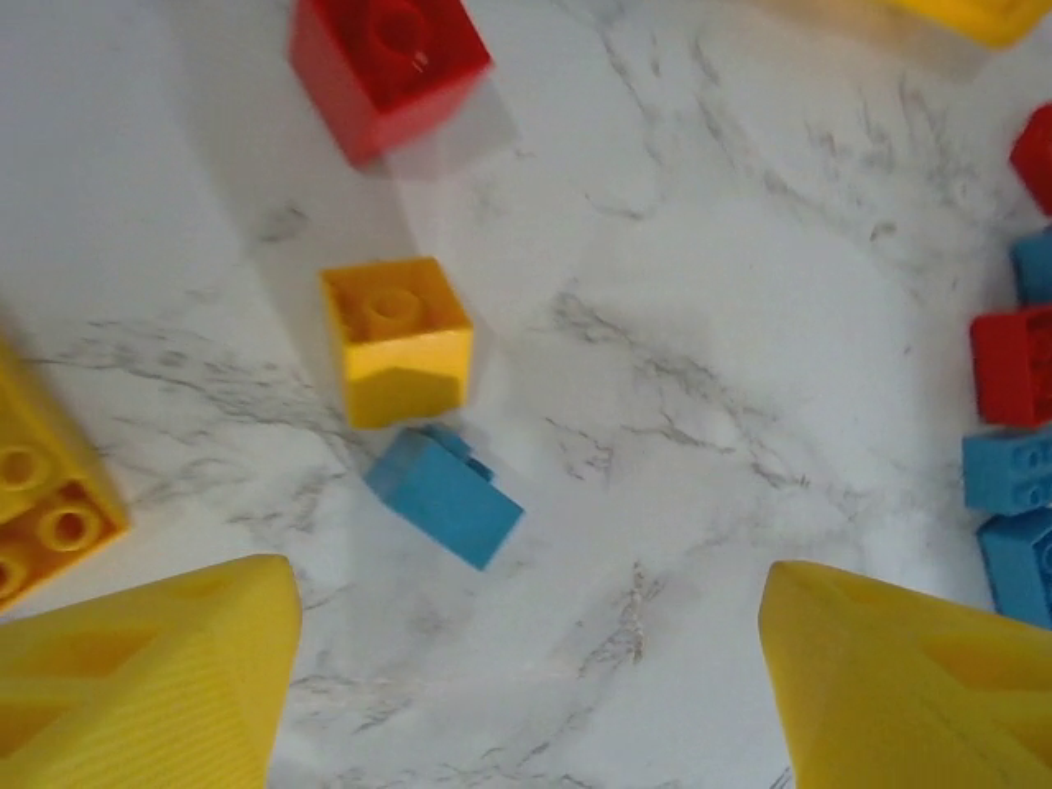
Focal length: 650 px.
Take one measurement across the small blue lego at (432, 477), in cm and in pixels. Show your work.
Real size ≈ 4.0 cm
Endpoints: (390, 447), (509, 532)
Size in pixels = √((509 - 390)² + (532 - 447)²) = 146 px
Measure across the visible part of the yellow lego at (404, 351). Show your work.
Real size ≈ 4.1 cm
Endpoints: (389, 262), (416, 416)
Size in pixels = √((416 - 389)² + (416 - 262)²) = 156 px
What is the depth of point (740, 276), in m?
0.229
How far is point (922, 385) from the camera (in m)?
0.268
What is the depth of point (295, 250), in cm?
17.1
